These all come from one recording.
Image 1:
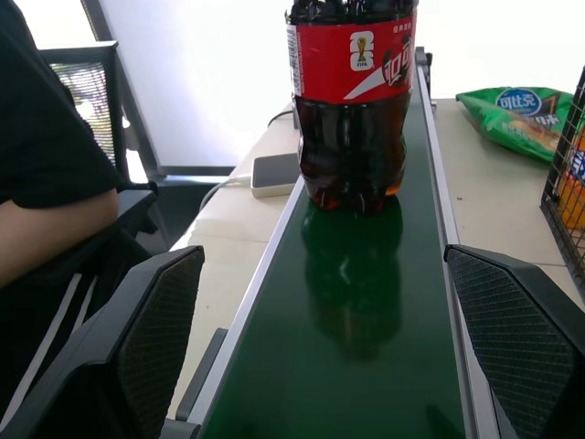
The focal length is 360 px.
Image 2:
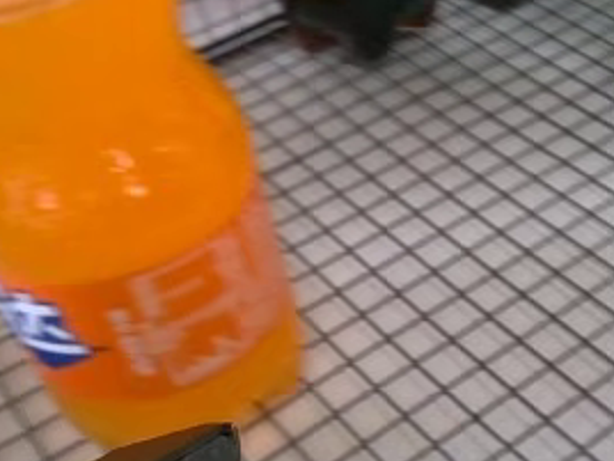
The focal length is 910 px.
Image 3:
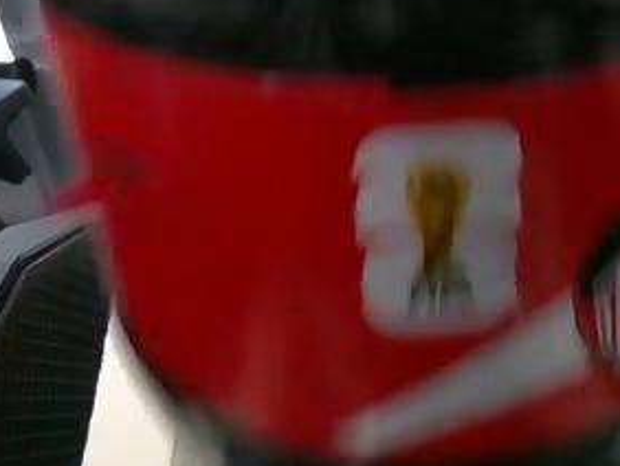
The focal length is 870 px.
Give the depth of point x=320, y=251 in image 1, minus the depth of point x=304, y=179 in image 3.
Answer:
11.9 centimeters.
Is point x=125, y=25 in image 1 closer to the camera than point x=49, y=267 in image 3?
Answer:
No.
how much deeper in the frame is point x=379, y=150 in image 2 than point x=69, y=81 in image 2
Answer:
14.7 centimeters.
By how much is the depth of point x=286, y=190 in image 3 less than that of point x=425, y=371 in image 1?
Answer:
6.1 centimeters.
